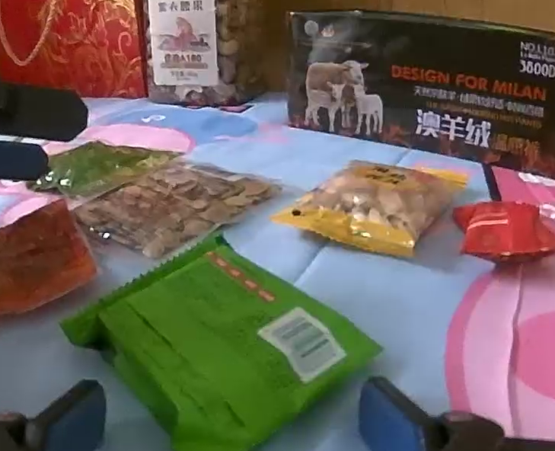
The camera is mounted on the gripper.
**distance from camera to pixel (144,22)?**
47.4 cm

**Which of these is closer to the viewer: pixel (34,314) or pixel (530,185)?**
Pixel (34,314)

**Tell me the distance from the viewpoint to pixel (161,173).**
29.6 cm

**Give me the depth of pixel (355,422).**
15.3 cm

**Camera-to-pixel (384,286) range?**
21.0 cm

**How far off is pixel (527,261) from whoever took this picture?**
22.1 cm

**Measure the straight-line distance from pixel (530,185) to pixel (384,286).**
14.8 cm

